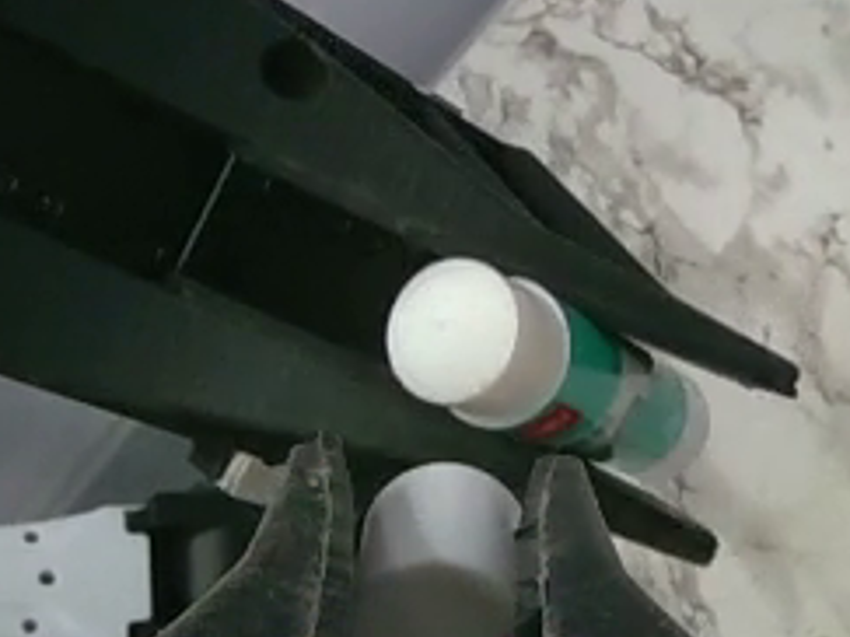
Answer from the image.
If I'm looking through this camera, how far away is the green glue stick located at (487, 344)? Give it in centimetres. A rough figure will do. About 16 centimetres
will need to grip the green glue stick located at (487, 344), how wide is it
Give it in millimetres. About 17 millimetres
